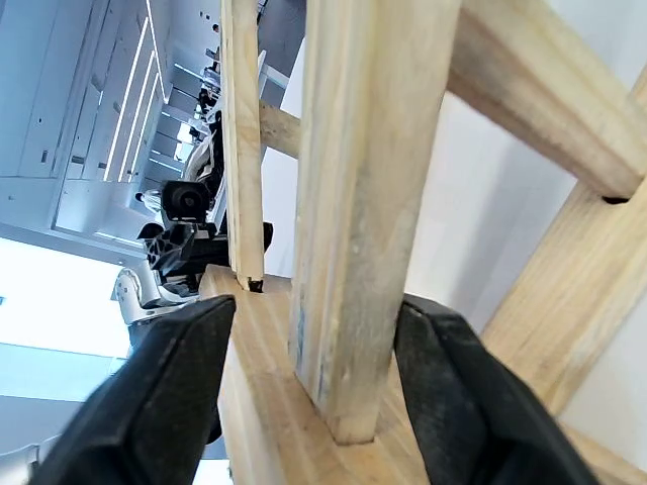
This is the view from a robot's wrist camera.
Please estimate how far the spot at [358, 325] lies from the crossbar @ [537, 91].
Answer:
83 mm
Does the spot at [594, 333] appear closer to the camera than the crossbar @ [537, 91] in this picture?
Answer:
no
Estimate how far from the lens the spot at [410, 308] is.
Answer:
78 mm
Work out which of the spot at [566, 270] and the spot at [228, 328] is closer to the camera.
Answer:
the spot at [228, 328]
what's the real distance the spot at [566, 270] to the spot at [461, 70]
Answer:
94 mm
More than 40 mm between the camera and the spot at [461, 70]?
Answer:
yes
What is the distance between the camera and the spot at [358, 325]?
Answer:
80 mm
